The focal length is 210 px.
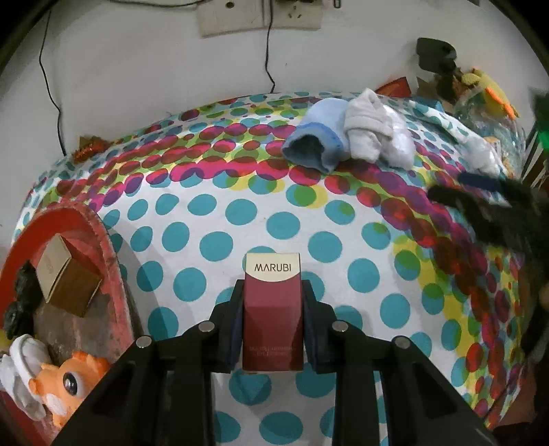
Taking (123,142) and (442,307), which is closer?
(442,307)

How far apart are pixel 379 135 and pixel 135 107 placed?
0.329 meters

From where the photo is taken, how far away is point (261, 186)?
176 millimetres

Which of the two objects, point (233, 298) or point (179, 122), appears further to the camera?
point (179, 122)

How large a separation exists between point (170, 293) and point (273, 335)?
0.265 feet

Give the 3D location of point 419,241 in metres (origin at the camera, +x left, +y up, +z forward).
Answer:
(-0.120, -0.006, 0.144)

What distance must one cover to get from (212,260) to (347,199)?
117mm

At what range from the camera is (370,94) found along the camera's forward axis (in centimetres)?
14.8

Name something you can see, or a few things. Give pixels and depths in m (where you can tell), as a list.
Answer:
- dark red MARUBI box (273, 308): 0.096 m
- orange toy (68, 380)
- red tray (103, 247): 0.105 m
- tan box (65, 277)

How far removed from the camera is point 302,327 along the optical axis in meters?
0.091

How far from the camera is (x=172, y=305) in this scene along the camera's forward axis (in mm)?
124

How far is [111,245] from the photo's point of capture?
10.7 cm

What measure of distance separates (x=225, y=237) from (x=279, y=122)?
16.6cm

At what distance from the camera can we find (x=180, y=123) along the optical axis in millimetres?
246

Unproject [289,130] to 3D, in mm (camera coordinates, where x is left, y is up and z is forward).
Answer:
(-18, 117, 222)

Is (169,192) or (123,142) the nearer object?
(169,192)

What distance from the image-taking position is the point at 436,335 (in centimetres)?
10.3

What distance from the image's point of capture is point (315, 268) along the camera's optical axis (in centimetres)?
13.7
